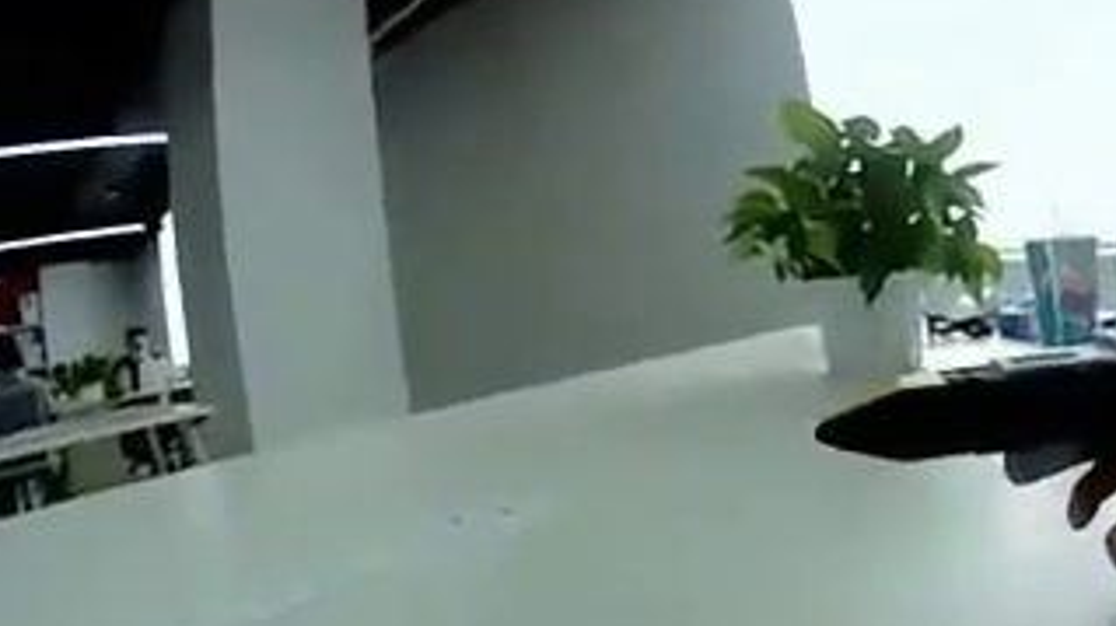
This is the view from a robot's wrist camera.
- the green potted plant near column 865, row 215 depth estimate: 82.3cm
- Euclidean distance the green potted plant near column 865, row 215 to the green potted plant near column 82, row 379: 478.2cm
